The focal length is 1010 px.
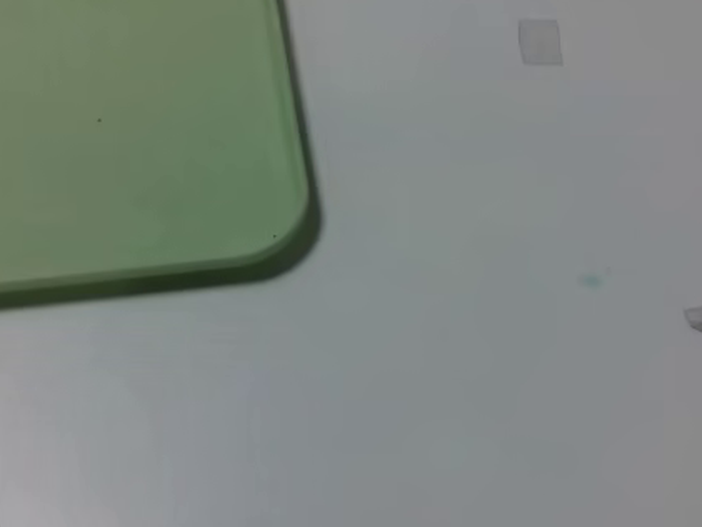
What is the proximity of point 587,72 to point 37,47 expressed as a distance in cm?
25.5

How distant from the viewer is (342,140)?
45.1 cm

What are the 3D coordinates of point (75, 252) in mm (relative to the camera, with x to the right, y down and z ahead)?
(-111, -4, 411)

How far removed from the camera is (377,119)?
459mm

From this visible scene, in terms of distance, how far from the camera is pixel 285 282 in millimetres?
412

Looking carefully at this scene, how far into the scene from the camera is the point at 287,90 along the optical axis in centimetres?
46.0

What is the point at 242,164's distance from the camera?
0.44 m

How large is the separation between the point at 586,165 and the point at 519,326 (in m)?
0.09

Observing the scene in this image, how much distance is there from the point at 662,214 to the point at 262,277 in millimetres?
174

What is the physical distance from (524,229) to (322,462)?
135 millimetres

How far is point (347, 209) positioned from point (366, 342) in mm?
64

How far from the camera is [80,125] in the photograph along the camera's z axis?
0.45 meters

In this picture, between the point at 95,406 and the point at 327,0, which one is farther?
the point at 327,0

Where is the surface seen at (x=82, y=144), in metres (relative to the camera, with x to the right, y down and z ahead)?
(-0.116, -0.052, 0.439)

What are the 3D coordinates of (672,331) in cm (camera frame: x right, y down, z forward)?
(12.9, 2.7, 41.0)

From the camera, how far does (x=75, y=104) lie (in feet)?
1.48

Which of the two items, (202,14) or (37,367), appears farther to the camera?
(202,14)

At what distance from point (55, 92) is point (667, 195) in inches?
10.77

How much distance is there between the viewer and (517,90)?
472 mm

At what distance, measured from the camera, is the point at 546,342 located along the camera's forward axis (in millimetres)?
404

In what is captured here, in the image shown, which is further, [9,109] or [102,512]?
[9,109]
